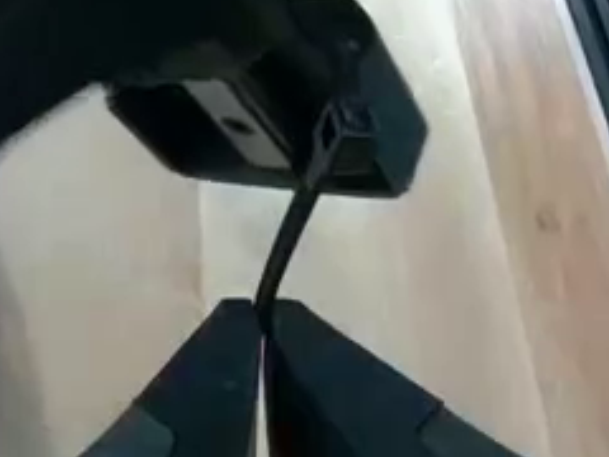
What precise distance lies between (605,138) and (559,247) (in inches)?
2.14

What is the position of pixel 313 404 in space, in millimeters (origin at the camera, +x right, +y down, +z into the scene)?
(0, 16, 79)

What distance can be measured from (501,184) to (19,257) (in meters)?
0.142

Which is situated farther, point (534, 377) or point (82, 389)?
point (534, 377)

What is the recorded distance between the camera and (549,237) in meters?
0.247

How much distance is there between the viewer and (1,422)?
15.3 cm

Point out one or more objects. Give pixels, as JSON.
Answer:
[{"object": "thin black tie", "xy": [298, 214]}]

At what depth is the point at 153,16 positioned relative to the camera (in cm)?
9.5

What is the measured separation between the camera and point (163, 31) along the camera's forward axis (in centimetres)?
9.7

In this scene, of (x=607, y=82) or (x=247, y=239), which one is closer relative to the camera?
(x=247, y=239)

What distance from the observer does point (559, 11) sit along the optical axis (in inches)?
12.02

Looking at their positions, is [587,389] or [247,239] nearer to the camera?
[247,239]

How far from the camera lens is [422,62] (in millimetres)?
258

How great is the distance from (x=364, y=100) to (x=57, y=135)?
89 mm

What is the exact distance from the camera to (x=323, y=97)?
0.129 m

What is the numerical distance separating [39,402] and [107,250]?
0.124 feet

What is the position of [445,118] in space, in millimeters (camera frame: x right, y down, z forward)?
(40, -33, 251)

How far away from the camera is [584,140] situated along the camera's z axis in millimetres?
276
